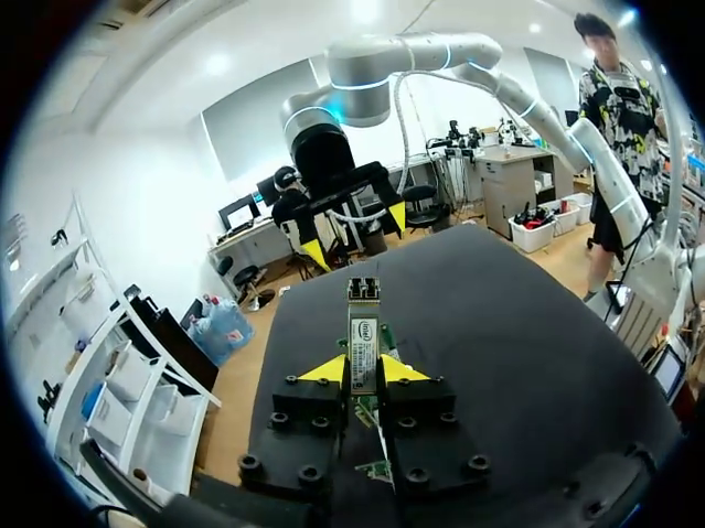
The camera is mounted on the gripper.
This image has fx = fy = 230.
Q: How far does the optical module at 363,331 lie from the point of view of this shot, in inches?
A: 4.2 in
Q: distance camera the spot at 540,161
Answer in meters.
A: 1.603 m
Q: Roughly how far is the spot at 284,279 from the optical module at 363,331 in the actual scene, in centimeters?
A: 276.9 cm
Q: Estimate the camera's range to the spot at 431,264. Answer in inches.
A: 22.9 in
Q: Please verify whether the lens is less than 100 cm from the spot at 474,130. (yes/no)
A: no
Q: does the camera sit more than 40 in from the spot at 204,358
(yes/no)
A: yes
